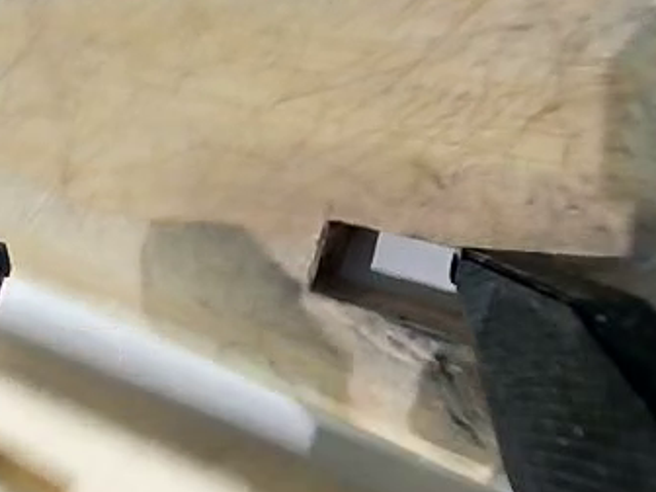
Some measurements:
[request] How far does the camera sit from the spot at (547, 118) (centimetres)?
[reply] 10.1 cm.
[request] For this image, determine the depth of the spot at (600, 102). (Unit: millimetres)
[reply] 99 mm.
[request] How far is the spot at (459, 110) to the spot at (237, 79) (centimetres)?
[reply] 4.4 cm.
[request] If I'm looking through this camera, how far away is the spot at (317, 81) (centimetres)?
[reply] 11.4 cm.
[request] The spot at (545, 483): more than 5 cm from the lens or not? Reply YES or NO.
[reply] YES.
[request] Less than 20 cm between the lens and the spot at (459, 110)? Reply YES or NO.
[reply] YES.
